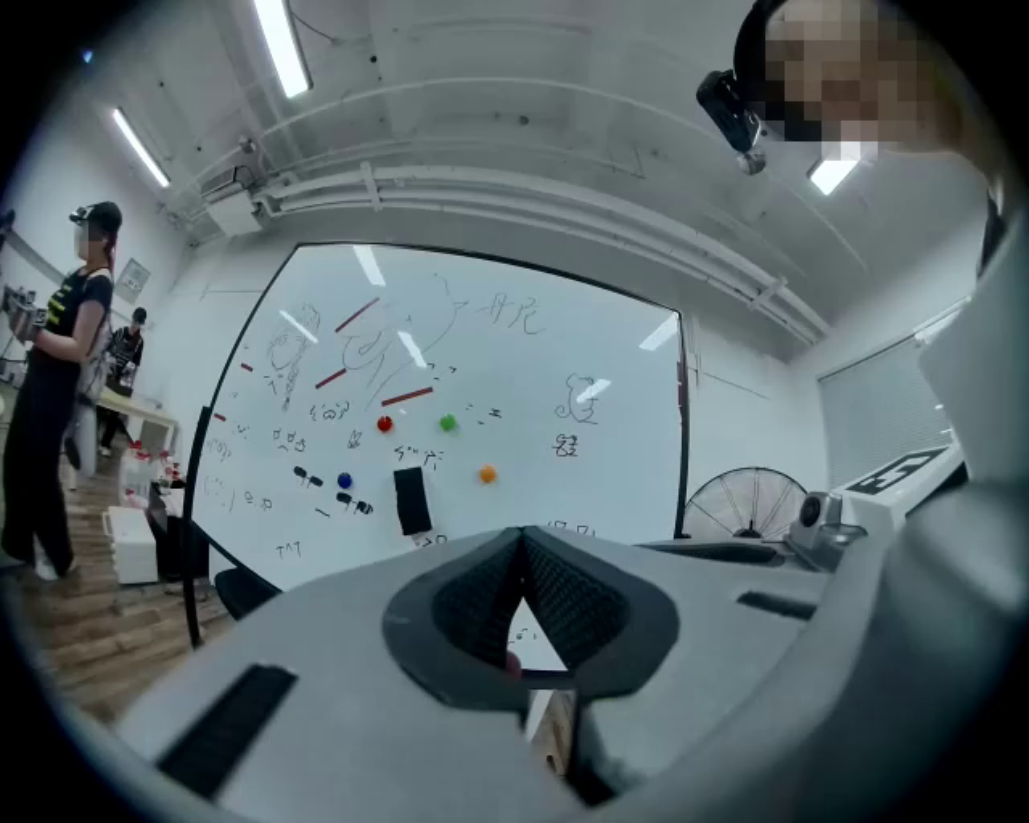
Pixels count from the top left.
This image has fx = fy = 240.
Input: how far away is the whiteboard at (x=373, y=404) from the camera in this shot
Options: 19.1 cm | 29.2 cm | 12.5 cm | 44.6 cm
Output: 44.6 cm
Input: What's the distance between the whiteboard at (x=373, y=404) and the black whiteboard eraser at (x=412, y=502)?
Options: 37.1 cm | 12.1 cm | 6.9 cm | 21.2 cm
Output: 21.2 cm
